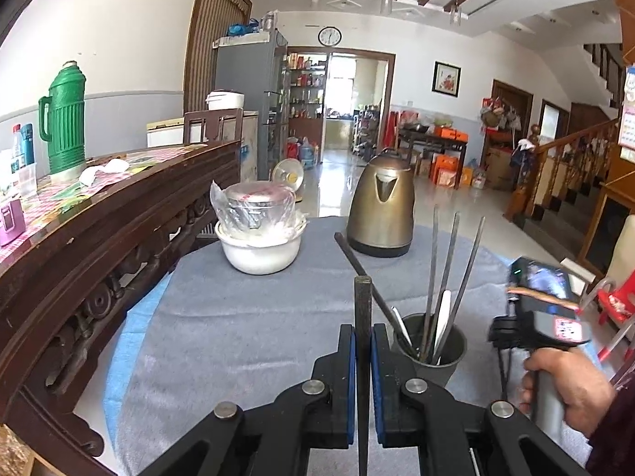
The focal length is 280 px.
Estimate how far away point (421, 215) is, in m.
2.75
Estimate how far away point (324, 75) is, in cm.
378.7
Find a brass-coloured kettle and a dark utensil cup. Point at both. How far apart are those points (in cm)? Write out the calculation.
Brass-coloured kettle: at (380, 228), depth ≈ 59.6 cm
Dark utensil cup: at (455, 347), depth ≈ 28.4 cm
Gap across the image ≈ 17.4 cm
Depth gap = 59.6 − 28.4 = 31.2 cm
Distance = √(gap across the image² + depth gap²) = √(17.4² + 31.2²) = 35.7 cm
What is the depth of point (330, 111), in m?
4.31
